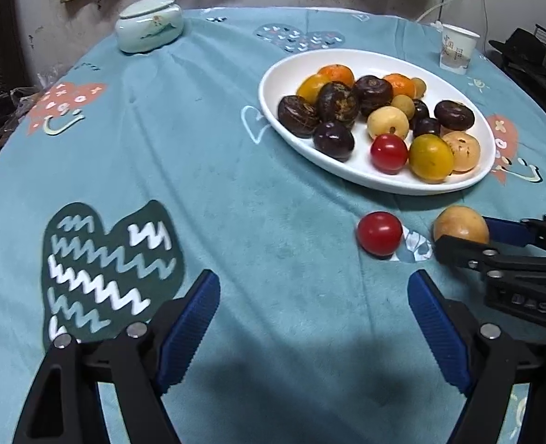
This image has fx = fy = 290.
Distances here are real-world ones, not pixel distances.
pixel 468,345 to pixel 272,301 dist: 126 mm
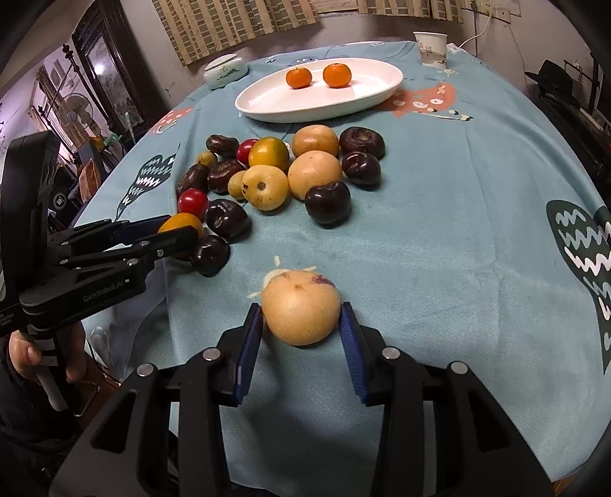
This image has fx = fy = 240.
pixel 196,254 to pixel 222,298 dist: 40 mm
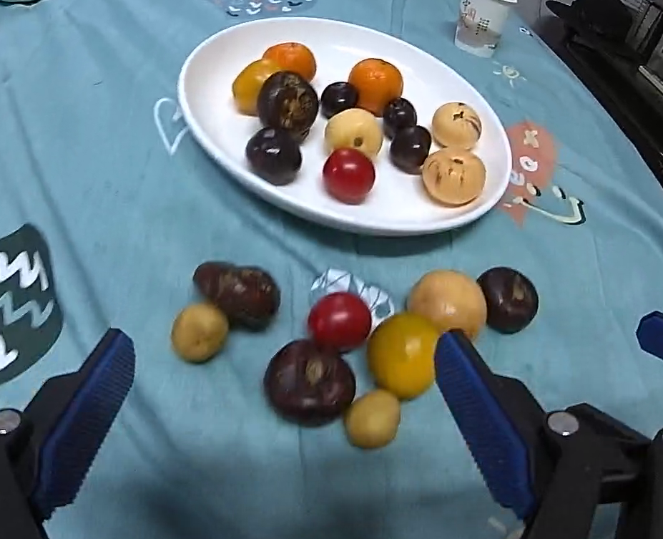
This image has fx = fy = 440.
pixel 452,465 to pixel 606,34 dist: 1307 mm
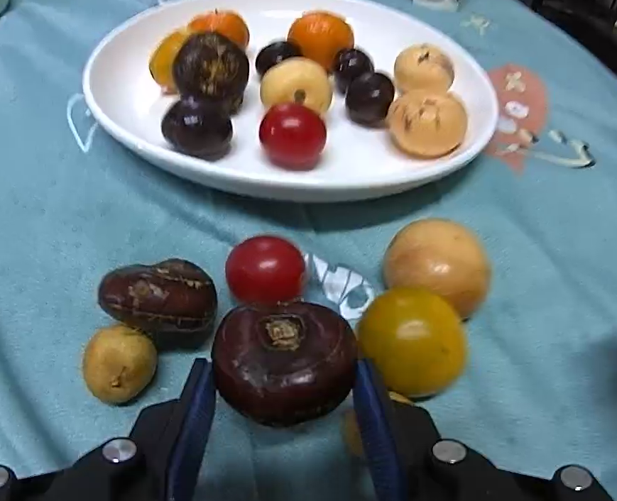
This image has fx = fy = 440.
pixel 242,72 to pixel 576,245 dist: 211 mm
